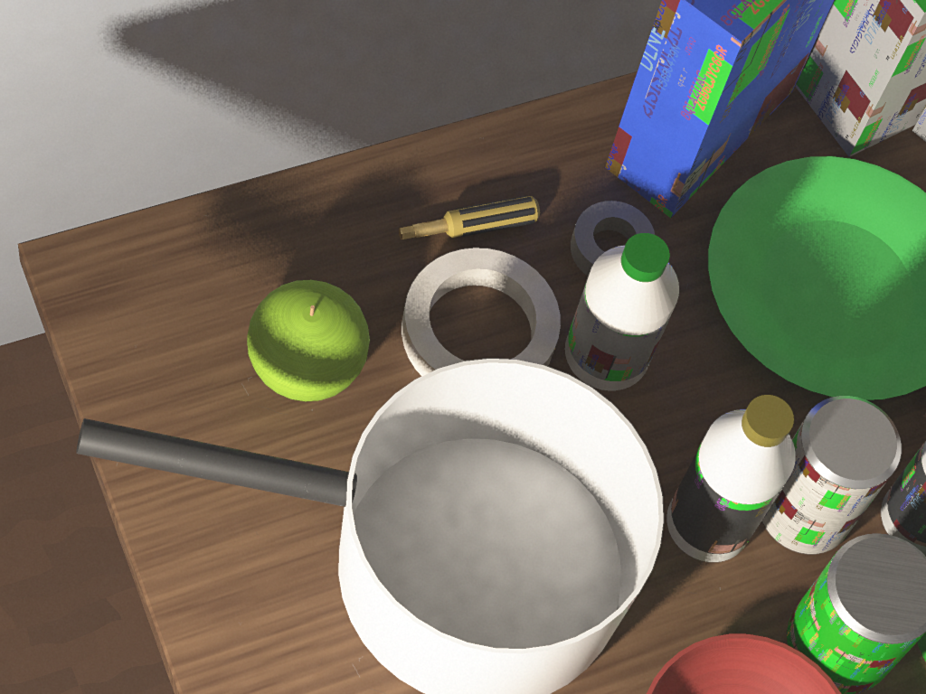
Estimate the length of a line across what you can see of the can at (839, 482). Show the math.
Actual size ≈ 6.1 cm
Edge pixels: (794, 450), (869, 503)
Apparent size = √((869 − 794)² + (503 − 450)²) = 92 px
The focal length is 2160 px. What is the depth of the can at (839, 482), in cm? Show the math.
Distance from the camera = focal length × actual size / apparent size = 2160 × 6.1 / 92 = 143.2 cm
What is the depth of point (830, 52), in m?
1.603
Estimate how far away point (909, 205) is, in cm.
160.8
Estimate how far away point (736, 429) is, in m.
1.359
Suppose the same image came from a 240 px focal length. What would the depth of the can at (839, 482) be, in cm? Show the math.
Distance from the camera = focal length × actual size / apparent size = 240 × 6.1 / 92 = 15.9 cm
